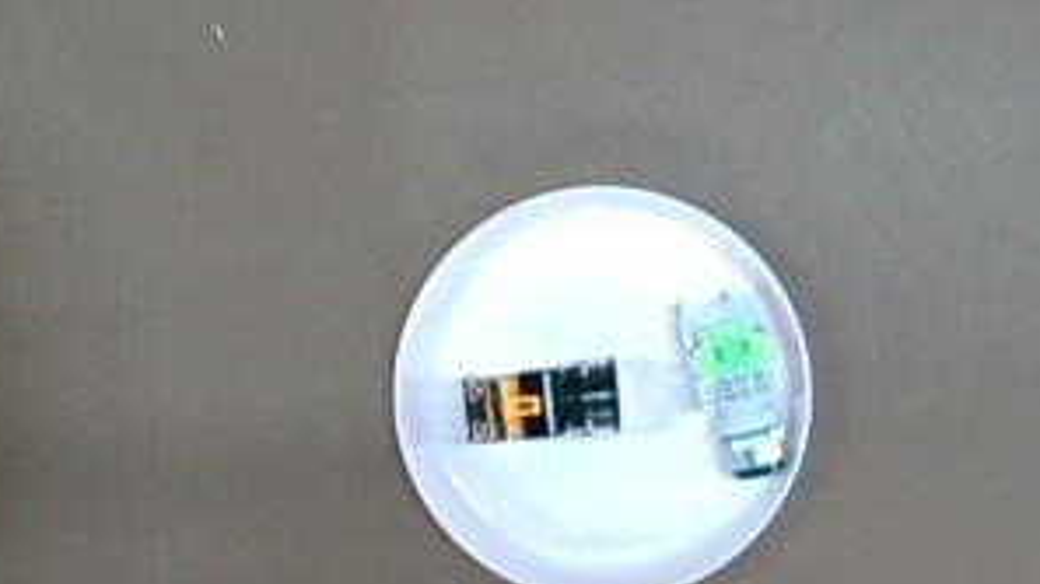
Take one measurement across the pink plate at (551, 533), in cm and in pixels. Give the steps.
Actual span ≈ 18.5 cm
Edges: (393, 395), (814, 395)
Span in pixels = 814 − 393 = 421 px
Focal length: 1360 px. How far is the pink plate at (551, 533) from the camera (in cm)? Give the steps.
Depth = focal length × actual span ÷ span in pixels = 1360 × 18.5 ÷ 421 = 59.8 cm
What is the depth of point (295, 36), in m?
0.597
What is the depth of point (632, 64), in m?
0.594
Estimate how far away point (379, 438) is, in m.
0.620
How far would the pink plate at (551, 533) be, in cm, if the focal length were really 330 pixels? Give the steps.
Depth = focal length × actual span ÷ span in pixels = 330 × 18.5 ÷ 421 = 14.5 cm
